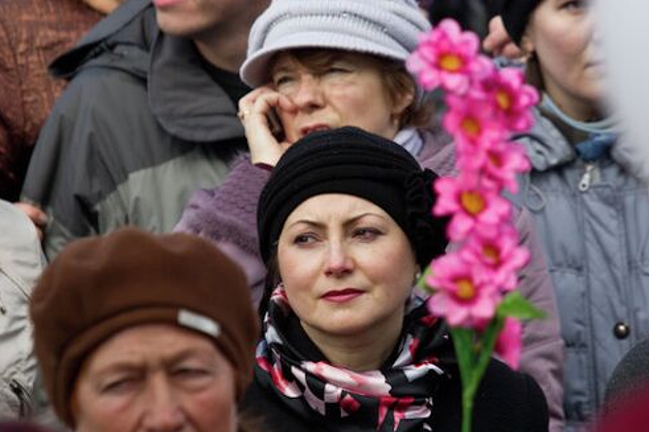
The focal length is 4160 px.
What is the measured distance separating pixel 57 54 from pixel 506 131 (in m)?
5.83

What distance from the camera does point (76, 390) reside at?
22.5ft

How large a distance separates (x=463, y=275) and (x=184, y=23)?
201 inches

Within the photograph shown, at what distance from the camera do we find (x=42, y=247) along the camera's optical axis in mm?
10513

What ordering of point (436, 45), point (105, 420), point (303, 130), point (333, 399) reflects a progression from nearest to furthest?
1. point (436, 45)
2. point (105, 420)
3. point (333, 399)
4. point (303, 130)

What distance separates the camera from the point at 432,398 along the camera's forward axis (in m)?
8.62

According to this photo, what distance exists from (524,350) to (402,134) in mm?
703

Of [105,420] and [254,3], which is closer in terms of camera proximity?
[105,420]

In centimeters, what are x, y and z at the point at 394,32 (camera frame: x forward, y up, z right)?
(1003, 44, 17)

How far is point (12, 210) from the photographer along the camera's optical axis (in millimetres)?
9841

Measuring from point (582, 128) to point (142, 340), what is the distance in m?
3.85

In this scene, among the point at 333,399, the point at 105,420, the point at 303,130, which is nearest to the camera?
the point at 105,420

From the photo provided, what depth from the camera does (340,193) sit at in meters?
8.68

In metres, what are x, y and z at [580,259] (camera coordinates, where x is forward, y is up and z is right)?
(10.14, -0.11, 0.63)

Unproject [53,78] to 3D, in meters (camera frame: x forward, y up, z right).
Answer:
(11.39, 0.38, -0.74)

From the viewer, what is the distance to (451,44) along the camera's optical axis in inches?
222

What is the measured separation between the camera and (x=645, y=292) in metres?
10.1

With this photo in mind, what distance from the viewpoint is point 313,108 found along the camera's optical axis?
1003 cm

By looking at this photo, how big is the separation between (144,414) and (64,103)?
423cm

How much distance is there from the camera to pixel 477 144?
18.7ft

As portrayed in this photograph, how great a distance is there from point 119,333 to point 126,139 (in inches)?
156

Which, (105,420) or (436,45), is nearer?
(436,45)

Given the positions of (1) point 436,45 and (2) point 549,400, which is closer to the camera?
(1) point 436,45
